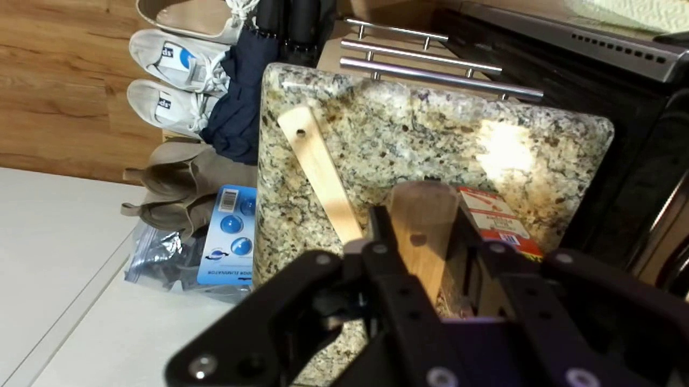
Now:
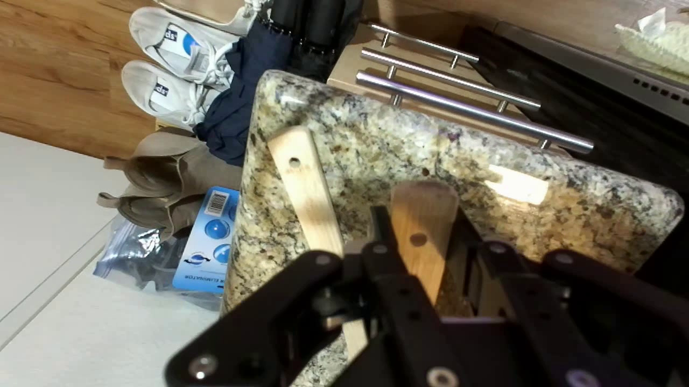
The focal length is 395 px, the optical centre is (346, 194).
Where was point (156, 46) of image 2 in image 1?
[155, 64]
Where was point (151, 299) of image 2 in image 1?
[178, 298]
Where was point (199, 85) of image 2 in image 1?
[199, 94]
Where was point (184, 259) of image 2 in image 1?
[205, 256]
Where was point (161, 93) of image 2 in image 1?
[164, 106]
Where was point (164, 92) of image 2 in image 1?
[168, 105]
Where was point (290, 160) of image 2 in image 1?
[297, 132]
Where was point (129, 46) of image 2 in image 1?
[122, 70]
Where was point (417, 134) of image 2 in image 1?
[394, 98]
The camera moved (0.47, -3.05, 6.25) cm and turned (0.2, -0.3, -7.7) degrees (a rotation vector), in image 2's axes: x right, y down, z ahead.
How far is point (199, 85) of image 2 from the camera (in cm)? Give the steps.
In image 1: (199, 94)
Lens distortion: small
Corrected for the turn = (199, 94) rotated by (-0.2, 0.3, 7.7) degrees = (216, 77)
Parallax in x = 216 − 199 = 17 px
Pixels from centre = 216 − 346 = -130 px
Depth = (focal length × move right − pixels from centre × move ahead) ÷ parallax = (395 × 0.47 − (-130) × 6.25) ÷ 17 = (185.65 − (-812.5)) ÷ 17 = 998.15 ÷ 17 = 58.7 cm
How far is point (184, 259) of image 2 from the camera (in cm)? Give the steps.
In image 1: (205, 256)
Lens distortion: small
Corrected for the turn = (205, 256) rotated by (-0.2, 0.3, 7.7) degrees = (200, 238)
Parallax in y = 238 − 259 = -21 px
Pixels from centre = 238 − 194 = 44 px
Depth = (focal length × move down − pixels from centre × move ahead) ÷ parallax = (395 × (-3.05) − 44 × 6.25) ÷ (-21) = (-1204.75 − 275) ÷ (-21) = -1479.75 ÷ (-21) = 70.5 cm
